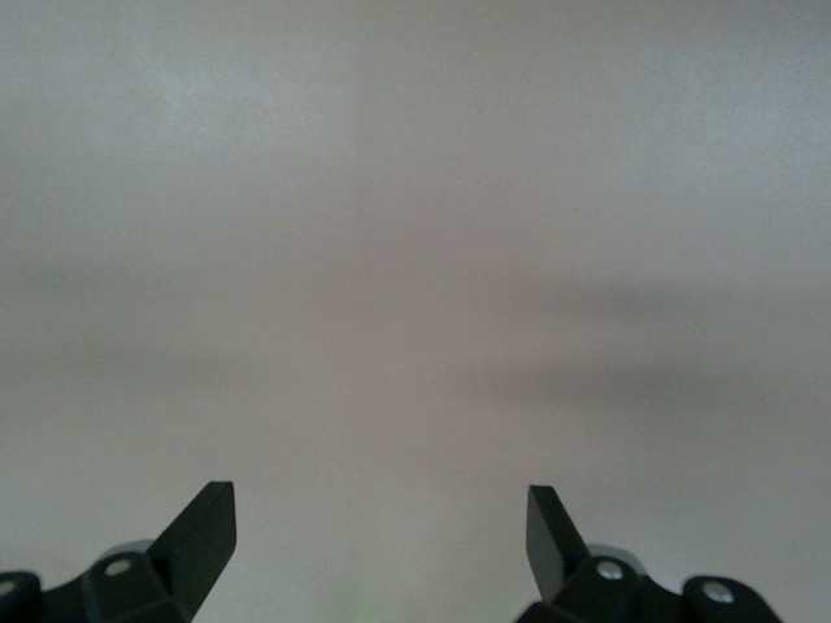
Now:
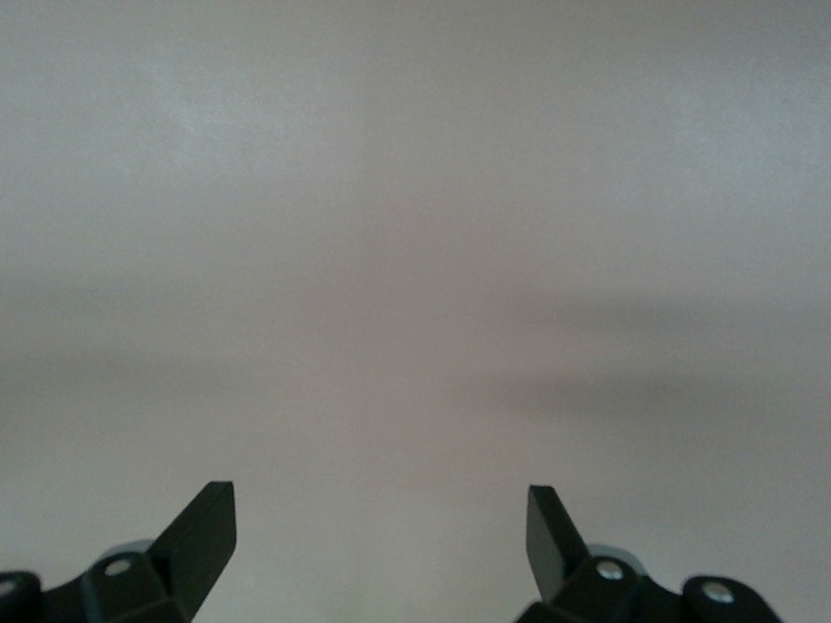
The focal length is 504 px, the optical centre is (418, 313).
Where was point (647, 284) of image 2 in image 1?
[650, 266]
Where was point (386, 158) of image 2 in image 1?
[379, 132]
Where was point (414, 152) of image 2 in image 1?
[409, 126]
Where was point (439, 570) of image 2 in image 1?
[434, 559]
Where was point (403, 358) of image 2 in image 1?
[397, 342]
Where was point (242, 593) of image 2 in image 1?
[232, 583]
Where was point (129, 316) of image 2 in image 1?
[112, 297]
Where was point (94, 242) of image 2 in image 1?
[74, 219]
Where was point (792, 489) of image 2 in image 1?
[796, 478]
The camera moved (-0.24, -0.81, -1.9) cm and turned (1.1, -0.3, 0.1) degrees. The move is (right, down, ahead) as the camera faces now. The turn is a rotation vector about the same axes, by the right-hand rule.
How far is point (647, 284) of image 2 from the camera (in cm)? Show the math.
In image 1: (650, 266)
Lens distortion: small
Corrected for the turn = (650, 266) rotated by (-1.1, 0.3, -0.1) degrees = (653, 275)
Disparity in y = 275 - 284 = -9 px, too small to triangulate
Estimated depth ≈ 49.8 cm
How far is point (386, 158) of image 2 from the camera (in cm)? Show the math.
In image 1: (379, 132)
Lens distortion: small
Corrected for the turn = (379, 132) rotated by (-1.1, 0.3, -0.1) degrees = (382, 143)
Disparity in y = 143 - 158 = -15 px
Pixels from centre = 143 - 313 = -170 px
Depth = (focal length × move down - pixels from centre × move ahead) / disparity = (504 × (-0.81) - (-170) × (-1.9)) / (-15) = (-408.24 - 323) / (-15) = -731.24 / (-15) = 48.7 cm
